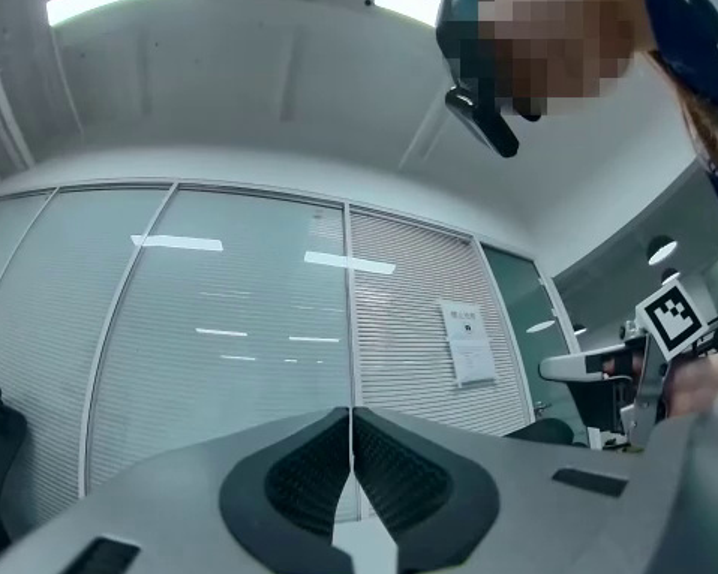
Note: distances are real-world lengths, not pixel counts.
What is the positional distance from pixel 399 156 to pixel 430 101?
67.6 centimetres

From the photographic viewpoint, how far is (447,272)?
4.839 ft

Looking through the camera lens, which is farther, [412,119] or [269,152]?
[412,119]

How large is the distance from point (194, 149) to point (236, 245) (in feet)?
3.523

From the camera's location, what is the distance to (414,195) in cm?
185.3

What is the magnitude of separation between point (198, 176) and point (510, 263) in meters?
2.586

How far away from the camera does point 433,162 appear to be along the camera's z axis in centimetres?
230.5

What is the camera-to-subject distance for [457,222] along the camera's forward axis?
1.879 metres

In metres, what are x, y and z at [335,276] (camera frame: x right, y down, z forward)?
(-0.123, -0.055, 1.155)

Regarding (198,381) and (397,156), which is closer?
(198,381)

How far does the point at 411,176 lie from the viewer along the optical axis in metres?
2.021

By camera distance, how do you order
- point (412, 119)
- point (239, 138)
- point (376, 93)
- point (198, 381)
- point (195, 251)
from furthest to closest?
point (412, 119)
point (376, 93)
point (239, 138)
point (195, 251)
point (198, 381)

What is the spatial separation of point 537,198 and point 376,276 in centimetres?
255.4

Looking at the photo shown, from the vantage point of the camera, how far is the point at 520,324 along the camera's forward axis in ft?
5.000

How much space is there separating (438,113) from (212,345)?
2515 mm

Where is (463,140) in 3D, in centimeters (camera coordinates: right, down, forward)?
(115.7, -162.4, 216.0)

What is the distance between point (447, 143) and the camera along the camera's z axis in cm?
216.4

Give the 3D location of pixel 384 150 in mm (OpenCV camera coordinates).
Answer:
(267, -1396, 2137)

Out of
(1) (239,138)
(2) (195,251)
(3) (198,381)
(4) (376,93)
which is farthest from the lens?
(4) (376,93)

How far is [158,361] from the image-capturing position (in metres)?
0.674

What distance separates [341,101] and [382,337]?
2.240 meters

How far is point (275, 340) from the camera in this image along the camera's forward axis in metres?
0.888

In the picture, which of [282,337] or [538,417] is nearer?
[282,337]
